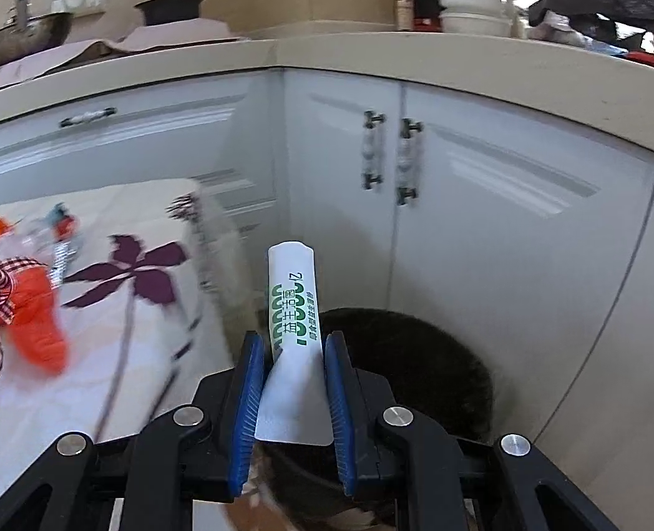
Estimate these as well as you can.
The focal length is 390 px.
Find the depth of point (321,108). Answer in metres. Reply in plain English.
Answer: Point (321,108) sits 0.667m from the camera.
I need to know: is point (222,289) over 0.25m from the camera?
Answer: yes
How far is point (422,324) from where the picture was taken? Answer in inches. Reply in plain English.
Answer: Looking through the camera, point (422,324) is about 19.4in away.
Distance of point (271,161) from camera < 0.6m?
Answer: no
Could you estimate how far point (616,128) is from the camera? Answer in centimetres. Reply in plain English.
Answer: Point (616,128) appears at a camera distance of 22.0cm.
